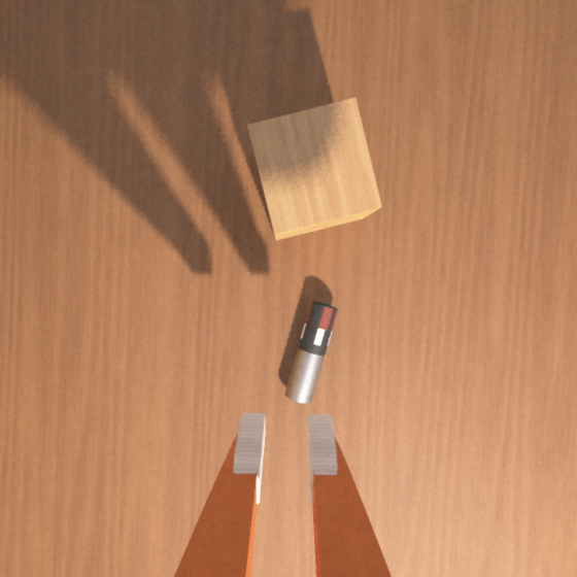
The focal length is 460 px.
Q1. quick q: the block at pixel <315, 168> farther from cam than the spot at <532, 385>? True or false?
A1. False

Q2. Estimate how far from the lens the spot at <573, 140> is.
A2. That's 9 inches.

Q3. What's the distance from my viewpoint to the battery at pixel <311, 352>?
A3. Around 9 inches.

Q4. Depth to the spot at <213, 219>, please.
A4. Estimated at 9 inches.

